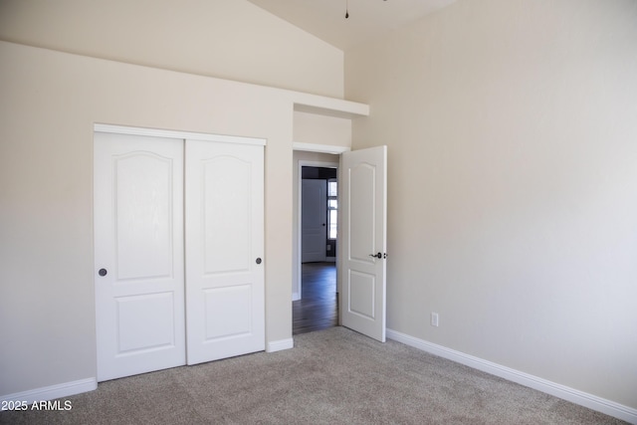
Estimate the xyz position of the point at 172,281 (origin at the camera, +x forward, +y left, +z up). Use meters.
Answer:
(3.77, 1.35, -0.63)

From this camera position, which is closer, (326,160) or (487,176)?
(487,176)

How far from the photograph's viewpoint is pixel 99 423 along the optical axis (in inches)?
110

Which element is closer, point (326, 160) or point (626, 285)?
point (626, 285)

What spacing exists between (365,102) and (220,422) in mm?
3729

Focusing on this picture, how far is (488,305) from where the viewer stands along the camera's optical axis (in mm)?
3619

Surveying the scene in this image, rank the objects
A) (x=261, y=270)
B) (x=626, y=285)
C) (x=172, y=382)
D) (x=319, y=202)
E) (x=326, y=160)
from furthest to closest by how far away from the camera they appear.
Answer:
(x=319, y=202) > (x=326, y=160) > (x=261, y=270) > (x=172, y=382) > (x=626, y=285)

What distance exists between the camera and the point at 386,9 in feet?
13.6

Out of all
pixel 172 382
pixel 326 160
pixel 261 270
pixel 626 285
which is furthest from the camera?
pixel 326 160

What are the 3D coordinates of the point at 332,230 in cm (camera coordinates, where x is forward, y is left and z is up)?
(1134, -40, -50)

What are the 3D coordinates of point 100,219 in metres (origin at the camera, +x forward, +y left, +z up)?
(3.43, 1.84, -0.06)

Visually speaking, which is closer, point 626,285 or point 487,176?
point 626,285

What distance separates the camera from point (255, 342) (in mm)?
4164

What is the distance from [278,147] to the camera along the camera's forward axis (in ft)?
14.0

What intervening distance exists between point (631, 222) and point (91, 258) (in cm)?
400

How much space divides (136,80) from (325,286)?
5290 mm

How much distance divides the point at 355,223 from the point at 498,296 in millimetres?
1810

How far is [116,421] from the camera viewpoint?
9.23 feet

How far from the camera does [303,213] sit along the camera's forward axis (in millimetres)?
11016

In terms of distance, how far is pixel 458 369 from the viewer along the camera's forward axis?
3.70m

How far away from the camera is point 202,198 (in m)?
3.89

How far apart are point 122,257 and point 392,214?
9.11ft

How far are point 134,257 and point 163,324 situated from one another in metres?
0.68
